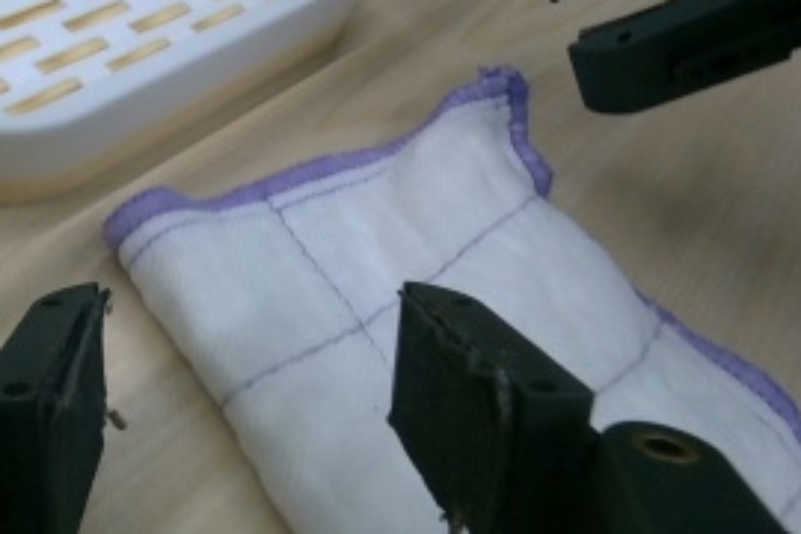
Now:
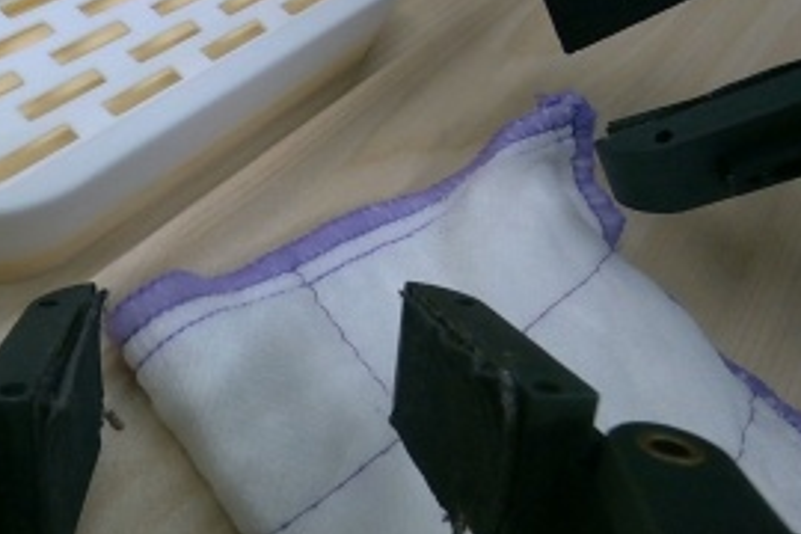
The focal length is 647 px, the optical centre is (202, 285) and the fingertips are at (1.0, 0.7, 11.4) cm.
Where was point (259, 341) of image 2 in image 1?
[234, 247]
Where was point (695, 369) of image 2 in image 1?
[608, 292]
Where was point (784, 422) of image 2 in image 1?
[687, 344]
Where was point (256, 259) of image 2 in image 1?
[232, 189]
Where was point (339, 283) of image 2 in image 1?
[303, 211]
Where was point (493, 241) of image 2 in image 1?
[435, 181]
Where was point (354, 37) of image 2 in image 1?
[322, 20]
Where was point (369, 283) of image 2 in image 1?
[329, 213]
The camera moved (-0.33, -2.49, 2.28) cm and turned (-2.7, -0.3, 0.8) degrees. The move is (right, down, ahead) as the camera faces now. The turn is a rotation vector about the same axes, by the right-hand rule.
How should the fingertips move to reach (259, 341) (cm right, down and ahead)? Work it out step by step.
Match in image 1: (234, 247)
Lens distortion: small
With the camera's turn undone = (234, 247) rotated by (2.7, 0.3, -0.8) degrees = (237, 216)
Parallax in y = 216 − 341 = -125 px
Pixels from centre = 216 − 285 = -69 px
Depth = (focal length × move down − pixels from centre × move ahead) / parallax = (647 × (-2.49) − (-69) × 2.28) / (-125) = (-1611.03 − (-157.32)) / (-125) = -1453.71 / (-125) = 11.6 cm
Right of the camera = (x − centre x) × depth / focal length = (259 − 202) × 11.6 / 647 = 1.0 cm
Down from the camera = (y − centre y) × depth / focal length = (341 − 285) × 11.6 / 647 = 1.0 cm
Offset = (right, down, depth) − fingertips = (1.0, 1.0, 11.6) − (1.0, 0.7, 11.4) = (0.0, 0.3, 0.2) cm
Is that point where the fingertips would close? yes
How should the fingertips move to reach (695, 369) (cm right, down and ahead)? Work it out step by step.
Match in image 1: (608, 292)
Lens distortion: small
With the camera's turn undone = (608, 292) rotated by (2.7, 0.3, -0.8) degrees = (613, 256)
Parallax in y = 256 − 369 = -113 px
Pixels from centre = 256 − 285 = -29 px
Depth = (focal length × move down − pixels from centre × move ahead) / parallax = (647 × (-2.49) − (-29) × 2.28) / (-113) = (-1611.03 − (-66.12)) / (-113) = -1544.91 / (-113) = 13.7 cm
Right of the camera = (x − centre x) × depth / focal length = (695 − 202) × 13.7 / 647 = 10.4 cm
Down from the camera = (y − centre y) × depth / focal length = (369 − 285) × 13.7 / 647 = 1.8 cm
Offset = (right, down, depth) − fingertips = (10.4, 1.8, 13.7) − (1.0, 0.7, 11.4) = (9.4, 1.1, 2.3) cm
Is that point where the fingertips would close? no
